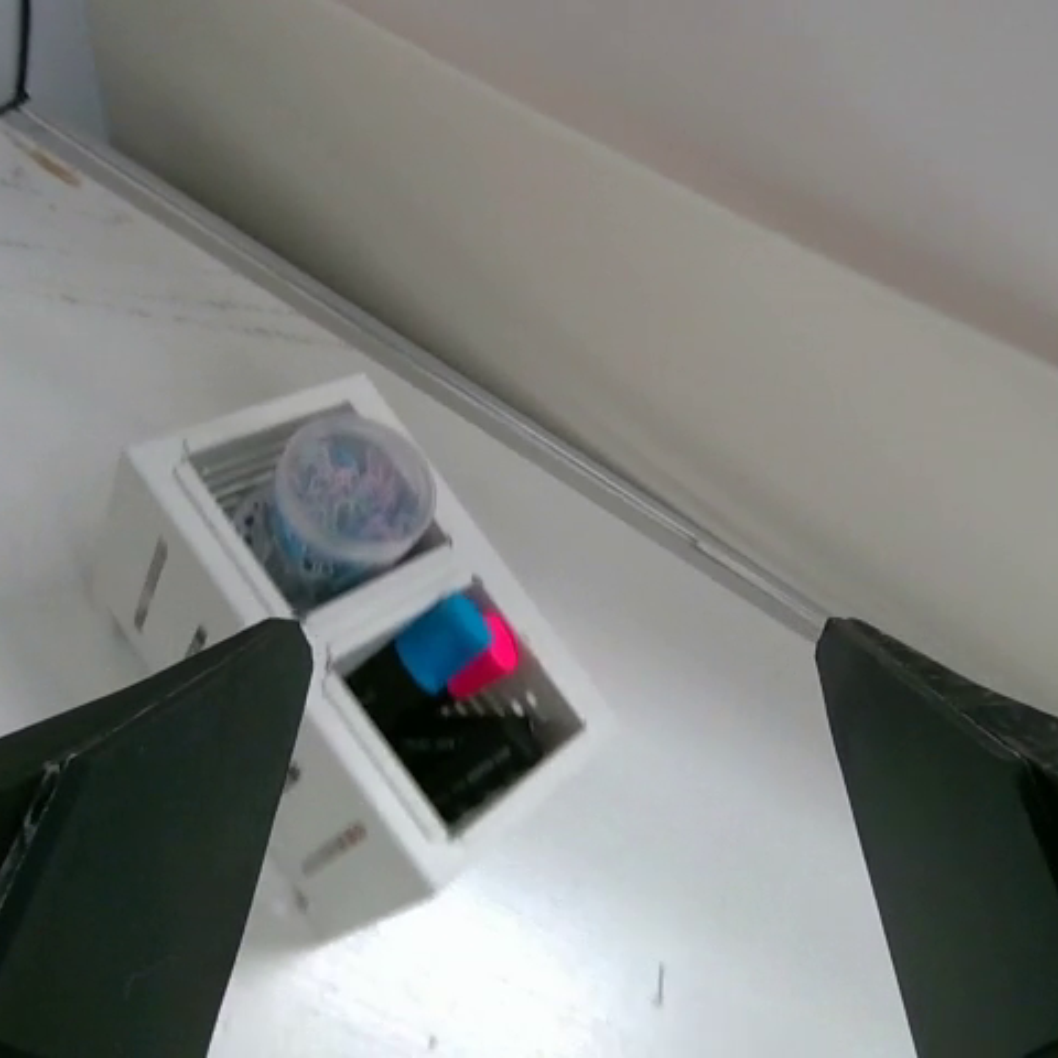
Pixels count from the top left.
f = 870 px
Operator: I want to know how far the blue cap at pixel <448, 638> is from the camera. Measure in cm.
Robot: Depth: 33.1 centimeters.
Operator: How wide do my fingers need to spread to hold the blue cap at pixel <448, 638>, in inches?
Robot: Looks like 1.4 inches.
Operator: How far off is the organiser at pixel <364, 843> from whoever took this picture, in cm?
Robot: Approximately 30.0 centimeters.
